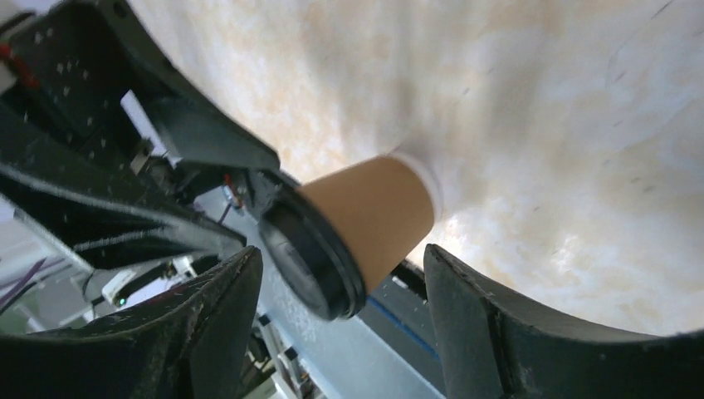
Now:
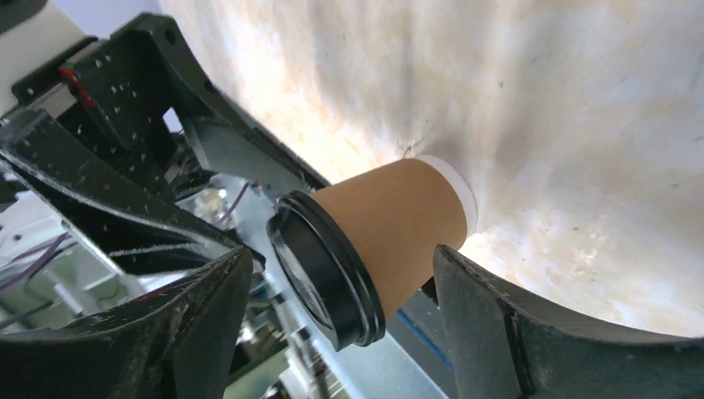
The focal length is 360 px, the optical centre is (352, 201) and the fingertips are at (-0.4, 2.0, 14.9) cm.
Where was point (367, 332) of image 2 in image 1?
[352, 303]
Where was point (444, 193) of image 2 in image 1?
[415, 185]
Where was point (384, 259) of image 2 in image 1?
[365, 241]
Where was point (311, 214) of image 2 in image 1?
[300, 203]
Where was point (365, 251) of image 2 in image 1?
[349, 233]
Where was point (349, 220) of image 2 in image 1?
[334, 207]
